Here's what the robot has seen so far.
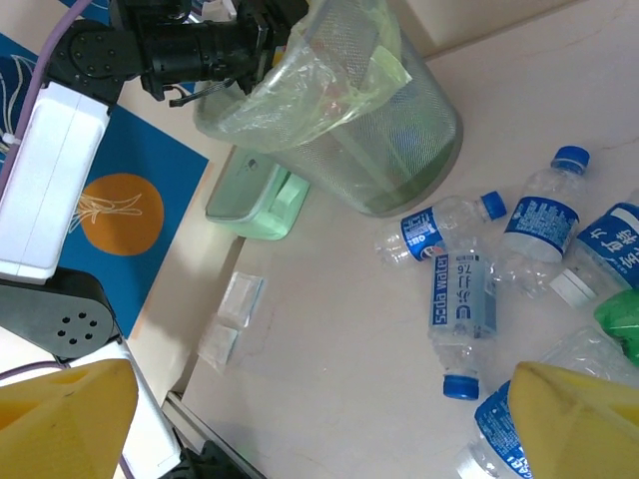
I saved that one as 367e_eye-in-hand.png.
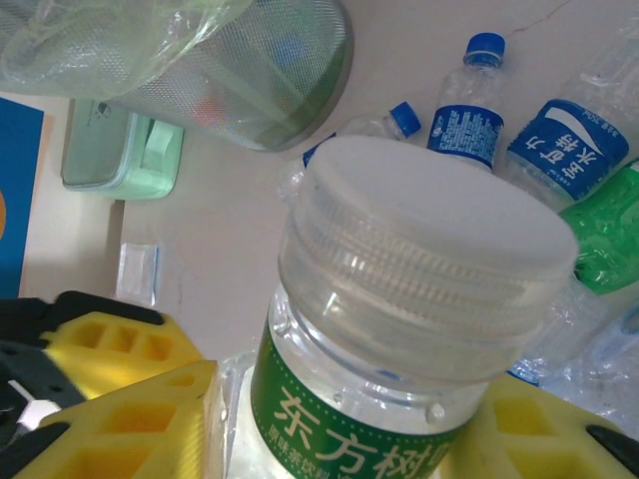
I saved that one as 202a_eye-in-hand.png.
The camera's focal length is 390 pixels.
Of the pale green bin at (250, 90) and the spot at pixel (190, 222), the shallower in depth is the pale green bin at (250, 90).
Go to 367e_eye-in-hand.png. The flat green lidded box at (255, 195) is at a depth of 72.3 centimetres.
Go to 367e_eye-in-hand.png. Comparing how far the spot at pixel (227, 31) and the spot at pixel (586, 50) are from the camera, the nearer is the spot at pixel (227, 31).
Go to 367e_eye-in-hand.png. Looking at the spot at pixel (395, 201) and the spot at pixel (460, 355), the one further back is the spot at pixel (395, 201).
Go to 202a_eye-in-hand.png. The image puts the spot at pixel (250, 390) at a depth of 7.8 centimetres.
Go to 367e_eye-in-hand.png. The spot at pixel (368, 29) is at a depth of 38.7 centimetres.
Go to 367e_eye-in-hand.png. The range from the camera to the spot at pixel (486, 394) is 37.8 centimetres.
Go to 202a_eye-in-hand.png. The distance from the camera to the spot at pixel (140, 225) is 67.7 centimetres.
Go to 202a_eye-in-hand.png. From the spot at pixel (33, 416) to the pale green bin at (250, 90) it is 30.5 centimetres.
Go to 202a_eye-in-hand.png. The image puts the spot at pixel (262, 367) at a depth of 7.2 centimetres.
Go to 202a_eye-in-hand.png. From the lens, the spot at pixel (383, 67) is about 41.7 centimetres away.
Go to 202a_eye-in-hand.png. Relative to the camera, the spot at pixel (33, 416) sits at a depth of 15.9 centimetres.
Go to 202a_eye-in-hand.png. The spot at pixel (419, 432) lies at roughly 6.0 centimetres from the camera.
